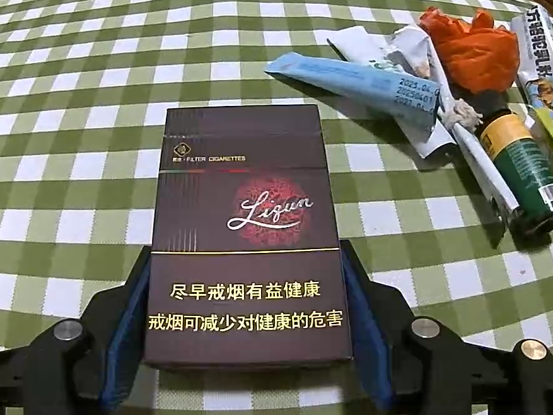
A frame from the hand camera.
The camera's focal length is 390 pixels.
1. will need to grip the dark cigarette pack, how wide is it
approximately 5.2 centimeters
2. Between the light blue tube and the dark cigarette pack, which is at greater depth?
the light blue tube
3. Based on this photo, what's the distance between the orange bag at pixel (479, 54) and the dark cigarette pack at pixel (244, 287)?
approximately 15.6 centimeters
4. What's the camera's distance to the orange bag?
approximately 16.0 centimeters
